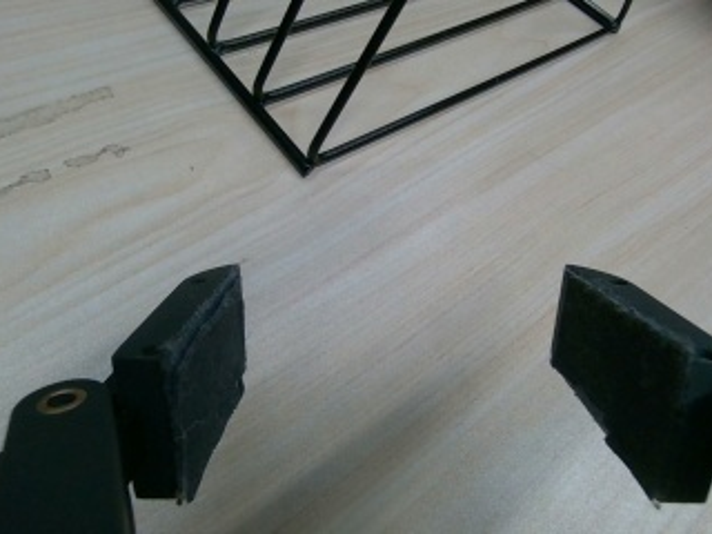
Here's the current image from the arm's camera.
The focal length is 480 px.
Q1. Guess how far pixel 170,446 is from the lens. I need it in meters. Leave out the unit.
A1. 0.068

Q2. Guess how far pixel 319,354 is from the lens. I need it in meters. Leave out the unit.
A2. 0.133

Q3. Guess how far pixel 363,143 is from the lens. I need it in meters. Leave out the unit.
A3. 0.174

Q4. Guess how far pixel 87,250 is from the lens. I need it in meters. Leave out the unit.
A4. 0.137

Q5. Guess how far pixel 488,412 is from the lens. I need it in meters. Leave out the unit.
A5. 0.133

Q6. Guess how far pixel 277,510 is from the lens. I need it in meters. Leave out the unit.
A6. 0.113

